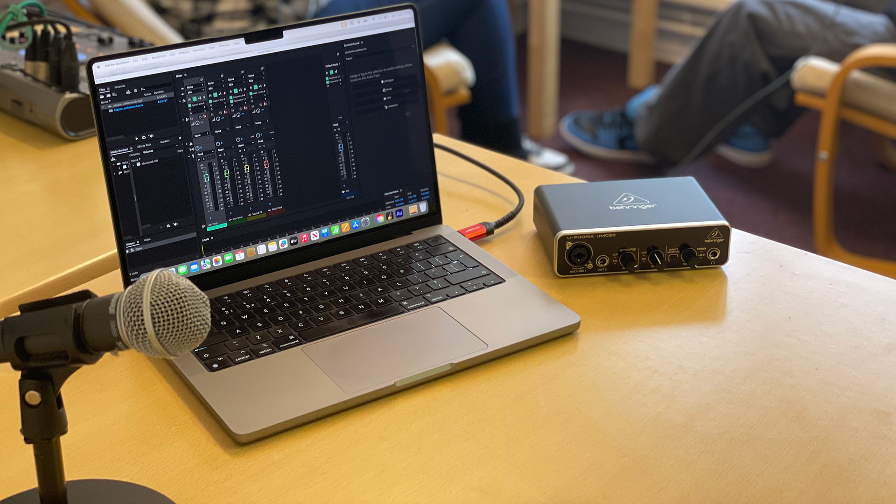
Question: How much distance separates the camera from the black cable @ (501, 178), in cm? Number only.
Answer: 119.5

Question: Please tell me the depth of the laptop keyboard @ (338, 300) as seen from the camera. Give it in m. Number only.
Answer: 0.984

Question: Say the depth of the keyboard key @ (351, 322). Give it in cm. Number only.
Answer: 96.0

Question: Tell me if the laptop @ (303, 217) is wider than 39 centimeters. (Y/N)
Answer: N

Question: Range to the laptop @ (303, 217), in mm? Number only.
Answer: 1019

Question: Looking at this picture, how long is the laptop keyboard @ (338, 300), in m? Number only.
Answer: 0.249

